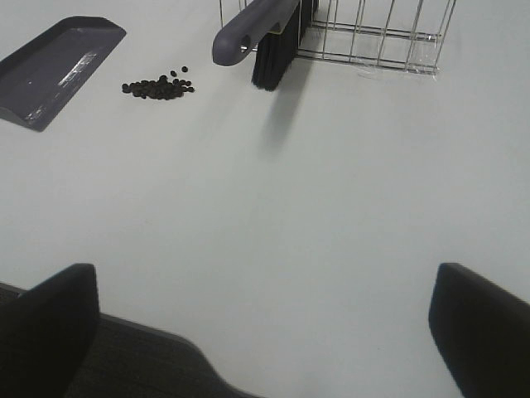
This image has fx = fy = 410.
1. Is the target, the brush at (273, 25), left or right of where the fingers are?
right
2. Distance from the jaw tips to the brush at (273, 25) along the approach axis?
0.375 meters
